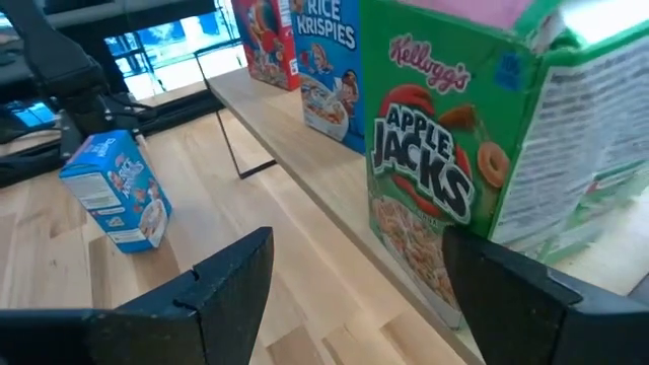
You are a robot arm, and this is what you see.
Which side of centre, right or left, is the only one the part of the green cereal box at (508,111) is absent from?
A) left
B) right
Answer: A)
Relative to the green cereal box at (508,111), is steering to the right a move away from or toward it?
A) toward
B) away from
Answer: A)
